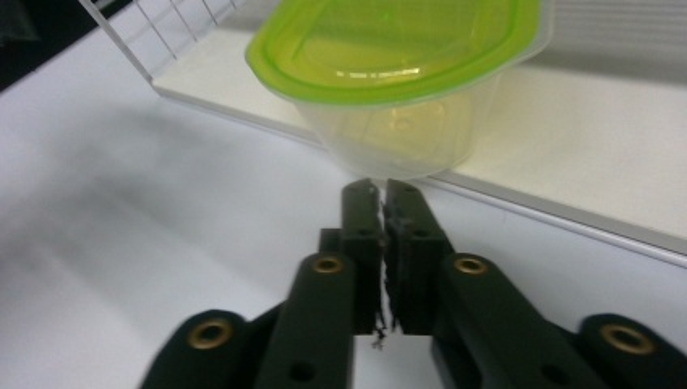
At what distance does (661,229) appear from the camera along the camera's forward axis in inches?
4.78

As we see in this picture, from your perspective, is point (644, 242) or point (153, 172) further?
point (153, 172)

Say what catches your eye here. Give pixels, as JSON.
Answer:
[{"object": "tub", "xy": [397, 89]}]

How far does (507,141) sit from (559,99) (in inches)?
1.39

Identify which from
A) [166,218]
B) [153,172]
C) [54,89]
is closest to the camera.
[166,218]

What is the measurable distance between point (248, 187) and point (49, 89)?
0.292 meters

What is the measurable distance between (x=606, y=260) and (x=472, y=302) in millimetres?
105

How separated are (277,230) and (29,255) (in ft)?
0.534

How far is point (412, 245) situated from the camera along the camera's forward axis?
0.255ft

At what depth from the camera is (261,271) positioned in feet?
0.549

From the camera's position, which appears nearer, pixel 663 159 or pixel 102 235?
pixel 663 159

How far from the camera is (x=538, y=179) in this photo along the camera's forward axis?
14.4 centimetres

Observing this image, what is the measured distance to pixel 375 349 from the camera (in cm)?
13.5

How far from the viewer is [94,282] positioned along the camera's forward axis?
188 mm

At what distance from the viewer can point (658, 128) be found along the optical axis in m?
0.143

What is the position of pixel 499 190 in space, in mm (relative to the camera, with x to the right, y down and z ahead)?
(67, -2, 150)

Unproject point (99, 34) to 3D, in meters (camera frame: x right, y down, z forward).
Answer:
(-0.276, -0.183, 0.398)

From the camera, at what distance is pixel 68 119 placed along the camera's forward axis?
0.300m
